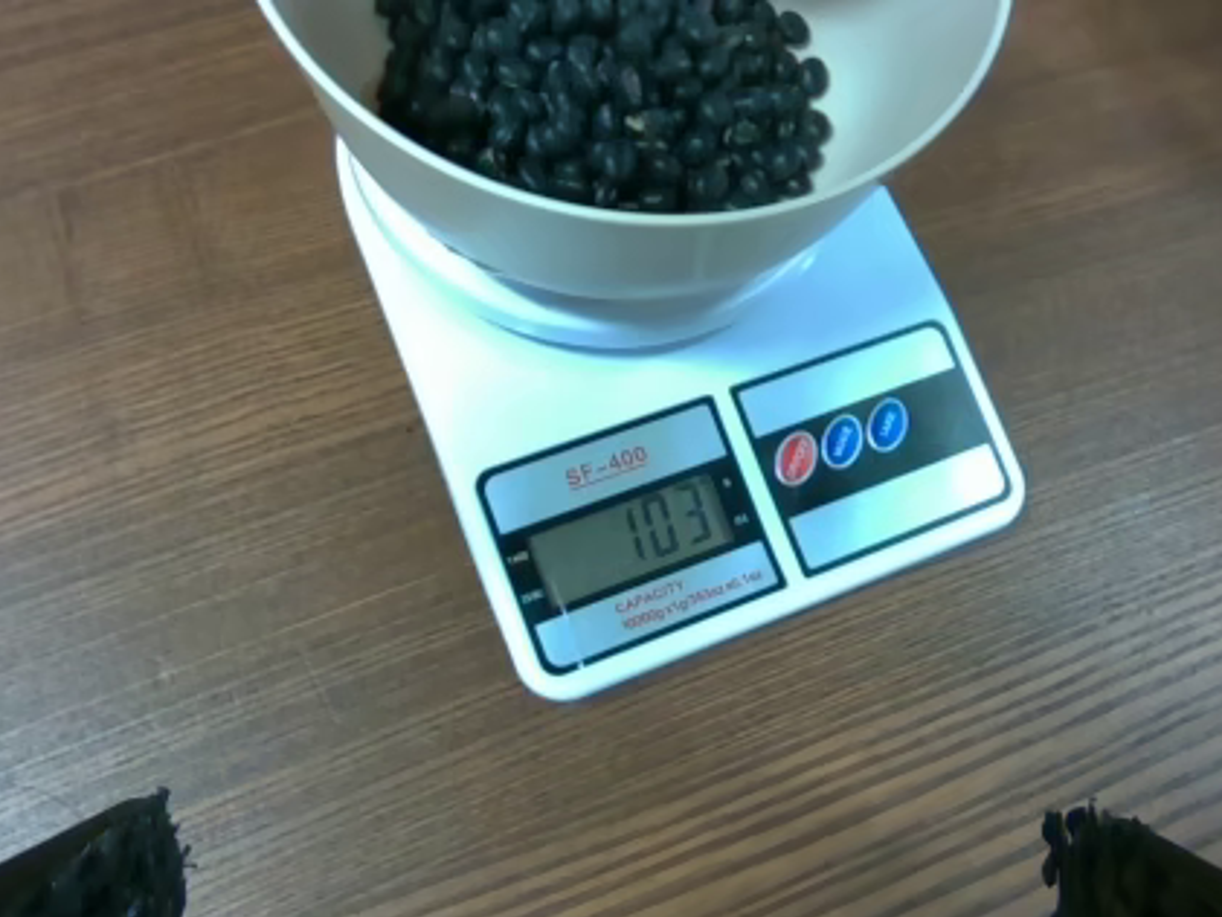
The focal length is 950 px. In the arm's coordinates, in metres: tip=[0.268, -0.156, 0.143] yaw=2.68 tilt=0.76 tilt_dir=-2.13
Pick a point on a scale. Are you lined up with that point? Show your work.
Scale: at (872, 506)
Spot straight below the gripper: (579, 834)
Gap right in the image ~ 0.077 m
Gap up in the image ~ 0.086 m
Image right, in the arm's axes = (cos(yaw), sin(yaw)) = (cos(2.68), sin(2.68)) = (-0.895, 0.445)
Image up, in the arm's axes = (-sin(yaw), cos(yaw)) = (-0.445, -0.895)
Move = gap right * image right + gap up * image up = 0.077 * (-0.895, 0.445) + 0.086 * (-0.445, -0.895) = (-0.107, -0.043) m
Target = tip + move = (0.268, -0.156) + (-0.107, -0.043) = (0.161, -0.199) m
Distance to move = sqrt((-0.107)**2 + (-0.043)**2) = 0.115 m
Lined up (within 0.02 m)? 0.115 >= 0.02, so no
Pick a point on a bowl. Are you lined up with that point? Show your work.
Bowl: at (640, 245)
Spot straight below the gripper: (579, 834)
Gap right in the image ~ 0.006 m
Gap up in the image ~ 0.110 m
Image right, in the arm's axes = (cos(yaw), sin(yaw)) = (cos(2.68), sin(2.68)) = (-0.895, 0.445)
Image up, in the arm's axes = (-sin(yaw), cos(yaw)) = (-0.445, -0.895)
Move = gap right * image right + gap up * image up = 0.006 * (-0.895, 0.445) + 0.110 * (-0.445, -0.895) = (-0.054, -0.096) m
Target = tip + move = (0.268, -0.156) + (-0.054, -0.096) = (0.214, -0.252) m
Distance to move = sqrt((-0.054)**2 + (-0.096)**2) = 0.110 m
Lined up (within 0.02 m)? 0.110 >= 0.02, so no
